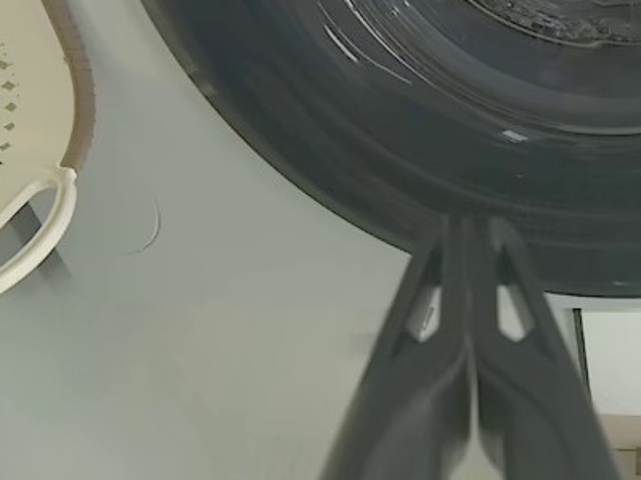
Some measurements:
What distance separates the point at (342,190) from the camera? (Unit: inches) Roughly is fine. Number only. 18
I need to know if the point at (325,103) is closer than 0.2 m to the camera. no
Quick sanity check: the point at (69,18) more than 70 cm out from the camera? no
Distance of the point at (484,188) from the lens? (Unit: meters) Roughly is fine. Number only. 0.44
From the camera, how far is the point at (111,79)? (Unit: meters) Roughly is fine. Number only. 0.51
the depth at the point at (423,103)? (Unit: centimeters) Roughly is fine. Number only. 43
